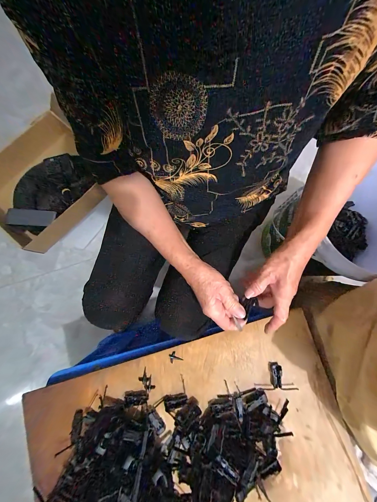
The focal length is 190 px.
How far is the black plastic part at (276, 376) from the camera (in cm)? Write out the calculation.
Endpoints: (275, 361), (275, 388)
True size ≈ 5.9 cm
Size in pixels = 388 - 361 = 27 px
Depth = focal length × true size / size in pixels = 190 × 5.9 / 27 = 41.5 cm
